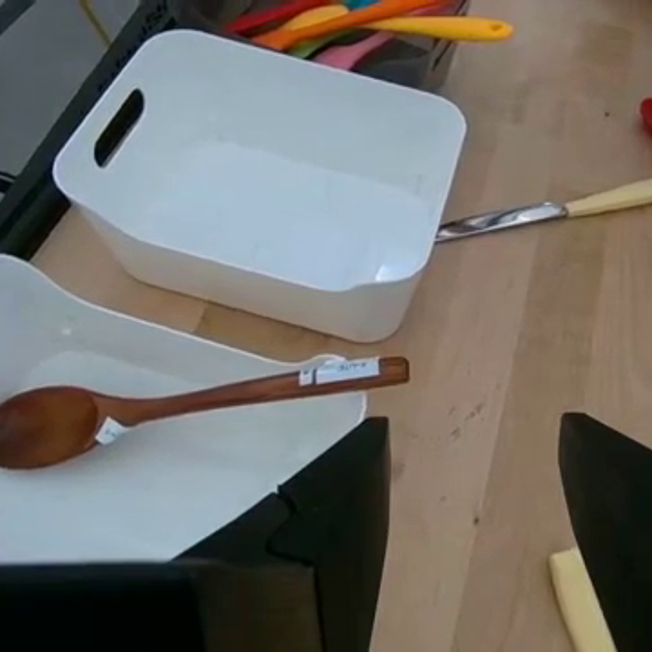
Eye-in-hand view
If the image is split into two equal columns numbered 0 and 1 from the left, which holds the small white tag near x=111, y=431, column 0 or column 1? column 0
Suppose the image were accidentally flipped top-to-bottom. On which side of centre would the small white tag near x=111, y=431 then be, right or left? left
